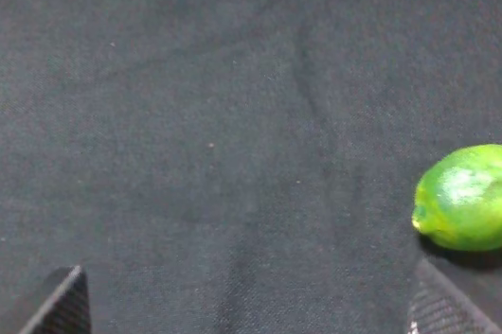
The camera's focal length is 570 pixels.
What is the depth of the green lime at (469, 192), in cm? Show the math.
Physical size ≈ 6.4 cm
Opposite edges: (469, 147), (469, 251)
Size in the image = 251 - 147 = 104 px
Distance = focal length · physical size / size in the image = 570 · 6.4 / 104 = 35.1 cm
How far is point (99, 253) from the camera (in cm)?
38.4
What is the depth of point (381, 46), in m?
0.48
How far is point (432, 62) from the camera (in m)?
0.47
